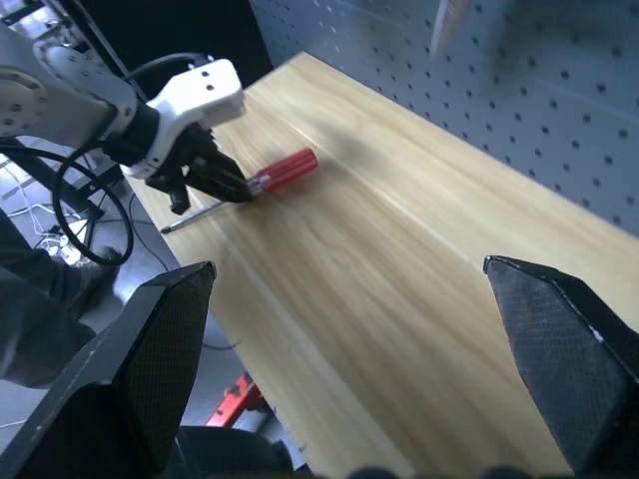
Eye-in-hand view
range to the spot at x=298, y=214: 38.3 cm
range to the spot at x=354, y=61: 45.3 cm
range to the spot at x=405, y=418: 26.5 cm
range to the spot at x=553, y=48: 24.8 cm
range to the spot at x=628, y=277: 27.8 cm
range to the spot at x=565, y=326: 7.2 cm
